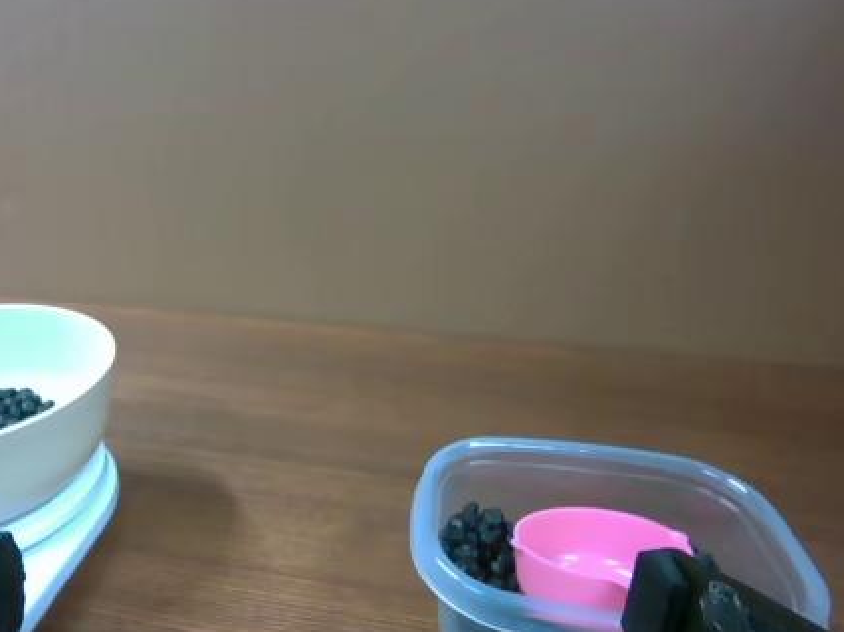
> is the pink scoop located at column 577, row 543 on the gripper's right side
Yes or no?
yes
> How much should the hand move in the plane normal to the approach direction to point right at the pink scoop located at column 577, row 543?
right 0.113 meters, down 0.142 meters
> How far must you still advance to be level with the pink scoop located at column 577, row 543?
~0.165 meters
